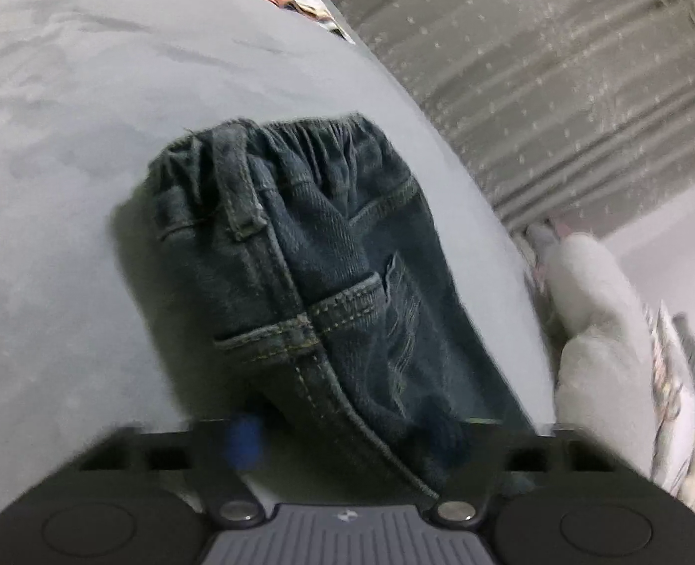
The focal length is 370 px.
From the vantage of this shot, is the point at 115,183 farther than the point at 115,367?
Yes

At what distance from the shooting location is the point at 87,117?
149 millimetres

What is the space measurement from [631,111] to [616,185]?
0.518 m

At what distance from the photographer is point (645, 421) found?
1.734 feet

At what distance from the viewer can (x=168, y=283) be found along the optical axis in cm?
14.9

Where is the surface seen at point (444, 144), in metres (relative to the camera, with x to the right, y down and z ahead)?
(0.317, -0.458, 1.138)

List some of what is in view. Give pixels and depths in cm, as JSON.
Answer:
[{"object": "grey bedsheet", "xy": [70, 217], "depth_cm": 12.2}, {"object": "grey dotted curtain", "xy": [566, 93], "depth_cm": 174.2}]

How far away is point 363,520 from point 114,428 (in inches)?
3.73

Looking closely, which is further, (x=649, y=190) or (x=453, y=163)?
(x=649, y=190)

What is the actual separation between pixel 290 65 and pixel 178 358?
0.439m

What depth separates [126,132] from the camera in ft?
0.551

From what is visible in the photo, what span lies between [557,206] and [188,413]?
245.7 cm

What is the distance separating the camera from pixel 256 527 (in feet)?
0.171

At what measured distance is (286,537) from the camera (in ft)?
0.164

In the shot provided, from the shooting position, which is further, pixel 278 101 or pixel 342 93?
pixel 342 93

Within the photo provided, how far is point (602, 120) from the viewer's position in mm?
1725

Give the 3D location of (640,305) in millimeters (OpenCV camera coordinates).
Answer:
(787, 40, 769)

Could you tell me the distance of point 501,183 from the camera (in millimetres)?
2138
